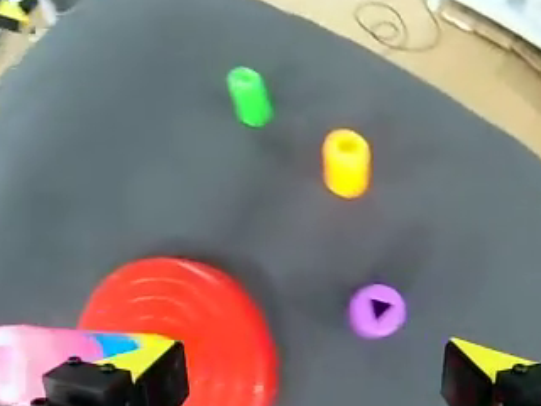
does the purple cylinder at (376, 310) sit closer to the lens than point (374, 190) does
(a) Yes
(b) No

a

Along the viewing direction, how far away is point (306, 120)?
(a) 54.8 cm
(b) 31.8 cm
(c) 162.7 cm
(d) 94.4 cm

b

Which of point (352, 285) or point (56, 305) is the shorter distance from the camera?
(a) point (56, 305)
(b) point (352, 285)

b

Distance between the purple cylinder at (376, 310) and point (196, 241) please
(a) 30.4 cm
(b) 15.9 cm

b

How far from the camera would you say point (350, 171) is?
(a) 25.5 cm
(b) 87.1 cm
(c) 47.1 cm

a

